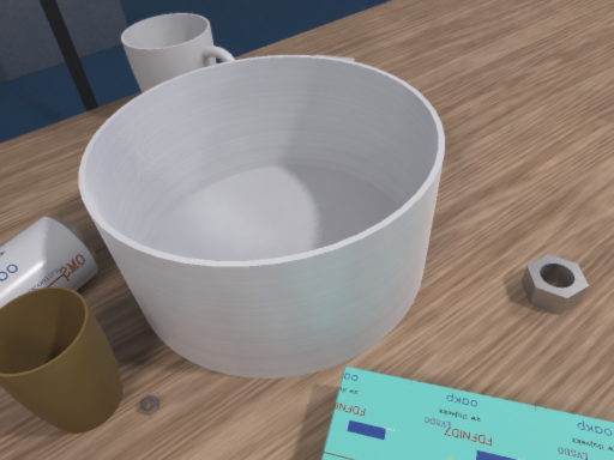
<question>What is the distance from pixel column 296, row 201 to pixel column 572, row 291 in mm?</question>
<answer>209 millimeters.</answer>
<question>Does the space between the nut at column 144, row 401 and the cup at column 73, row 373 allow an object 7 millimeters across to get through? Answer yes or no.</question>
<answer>Yes.</answer>
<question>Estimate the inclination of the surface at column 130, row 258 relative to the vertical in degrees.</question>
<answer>2°.</answer>
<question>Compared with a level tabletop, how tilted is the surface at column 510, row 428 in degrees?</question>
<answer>0°.</answer>
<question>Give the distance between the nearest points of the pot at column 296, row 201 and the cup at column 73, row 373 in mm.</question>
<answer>25 millimeters.</answer>
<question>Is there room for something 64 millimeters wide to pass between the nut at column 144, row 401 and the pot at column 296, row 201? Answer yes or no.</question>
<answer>No.</answer>
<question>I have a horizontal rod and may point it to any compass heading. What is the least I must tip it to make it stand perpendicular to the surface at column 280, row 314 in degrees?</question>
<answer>1°.</answer>
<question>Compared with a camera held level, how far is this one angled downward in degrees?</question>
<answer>44°.</answer>
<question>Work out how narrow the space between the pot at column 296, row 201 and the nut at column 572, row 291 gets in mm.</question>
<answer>64 millimeters.</answer>
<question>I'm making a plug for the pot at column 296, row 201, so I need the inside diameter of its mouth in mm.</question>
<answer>210 millimeters.</answer>
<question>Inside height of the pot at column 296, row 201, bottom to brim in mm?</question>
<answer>100 millimeters.</answer>
